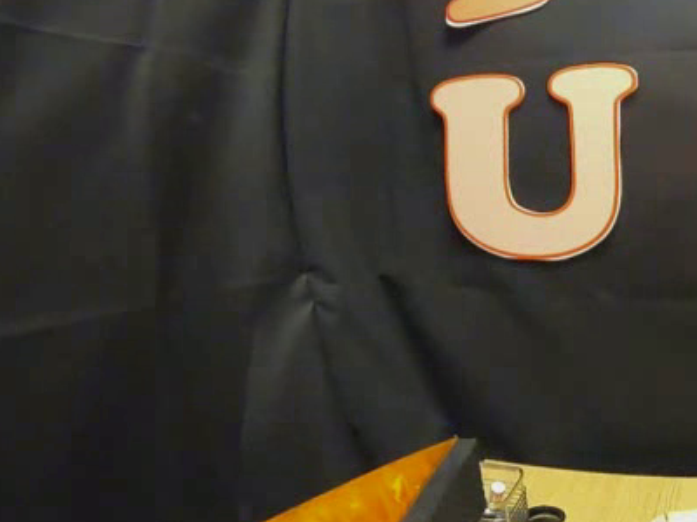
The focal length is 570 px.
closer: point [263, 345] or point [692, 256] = point [692, 256]
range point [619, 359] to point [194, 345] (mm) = 606
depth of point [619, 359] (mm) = 723
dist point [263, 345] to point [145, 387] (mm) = 233
